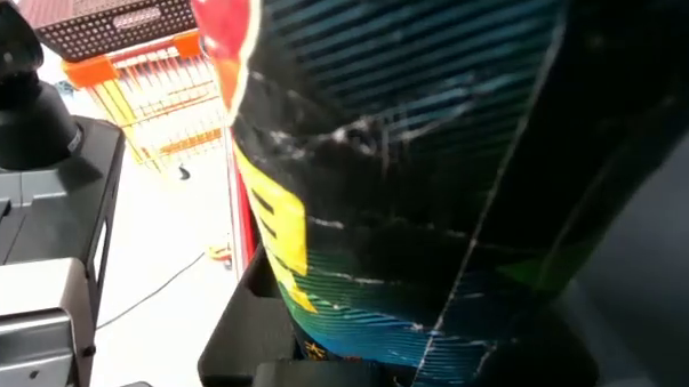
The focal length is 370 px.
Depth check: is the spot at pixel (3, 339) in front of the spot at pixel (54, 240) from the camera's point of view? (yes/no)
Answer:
Yes.
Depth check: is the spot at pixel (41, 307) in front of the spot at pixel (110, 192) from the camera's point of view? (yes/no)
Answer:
Yes.
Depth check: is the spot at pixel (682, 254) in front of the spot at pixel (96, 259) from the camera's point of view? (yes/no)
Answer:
Yes.
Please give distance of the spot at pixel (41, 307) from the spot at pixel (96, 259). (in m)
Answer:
0.063 metres.
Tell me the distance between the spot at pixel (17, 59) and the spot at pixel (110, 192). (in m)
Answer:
0.145 metres.
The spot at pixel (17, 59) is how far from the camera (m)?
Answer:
0.333 metres.
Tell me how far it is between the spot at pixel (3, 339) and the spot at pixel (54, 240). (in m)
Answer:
0.093 metres.
